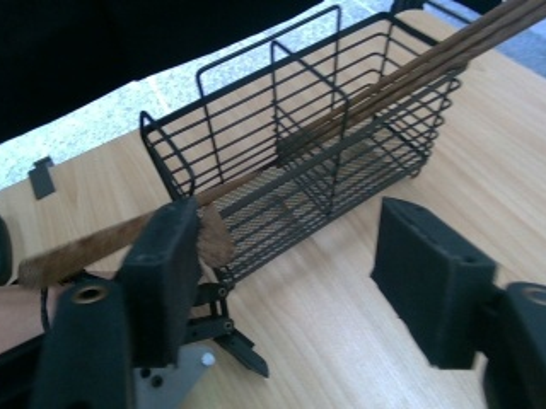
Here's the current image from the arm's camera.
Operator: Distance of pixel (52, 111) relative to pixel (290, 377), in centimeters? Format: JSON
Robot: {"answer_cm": 114.4}
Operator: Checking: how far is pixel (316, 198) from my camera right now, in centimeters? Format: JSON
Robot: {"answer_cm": 34.2}
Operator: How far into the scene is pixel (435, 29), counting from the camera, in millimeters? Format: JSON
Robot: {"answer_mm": 480}
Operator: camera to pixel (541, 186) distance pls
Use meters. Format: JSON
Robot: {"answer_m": 0.337}
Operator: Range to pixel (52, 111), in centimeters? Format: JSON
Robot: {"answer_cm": 108.5}
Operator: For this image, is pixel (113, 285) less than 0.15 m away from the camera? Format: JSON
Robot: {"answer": true}
